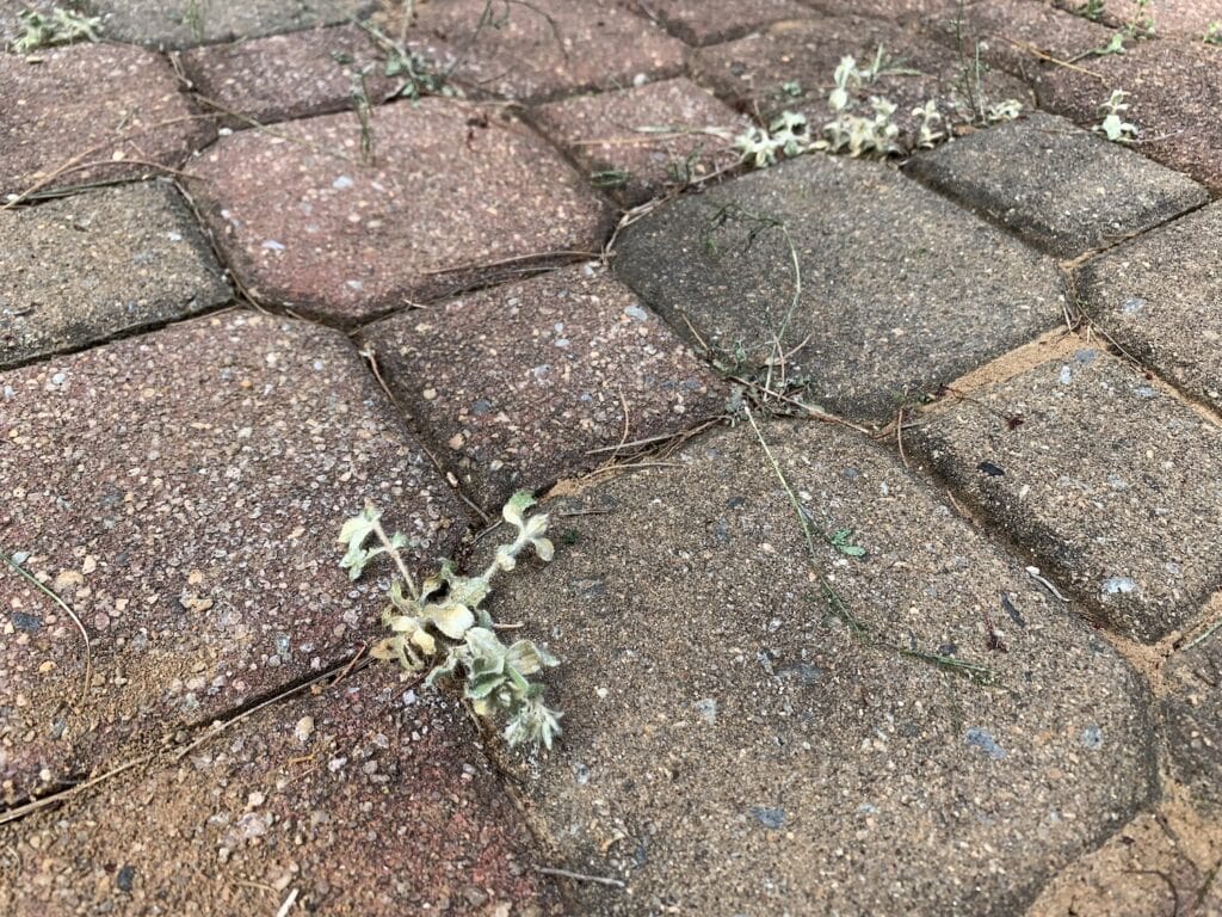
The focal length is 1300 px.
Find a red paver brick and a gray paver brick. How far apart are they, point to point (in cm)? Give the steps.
Red paver brick: pixel (390, 204), depth ≈ 53.3 cm
Gray paver brick: pixel (853, 277), depth ≈ 50.1 cm
Offset across the image ≈ 18.7 cm
Depth offset = 53.3 − 50.1 = 3.2 cm
Distance = √(offset across the image² + depth offset²) = √(18.7² + 3.2²) = 19.0 cm
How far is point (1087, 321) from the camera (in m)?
0.48
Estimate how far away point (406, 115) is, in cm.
58.4
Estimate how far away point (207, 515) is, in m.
0.42
